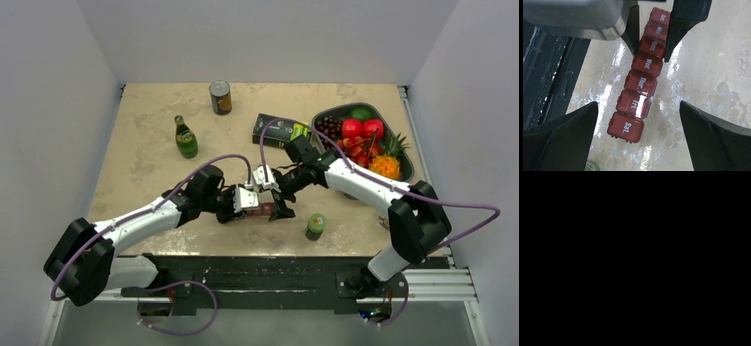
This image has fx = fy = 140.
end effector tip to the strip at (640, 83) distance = 1.5 inches
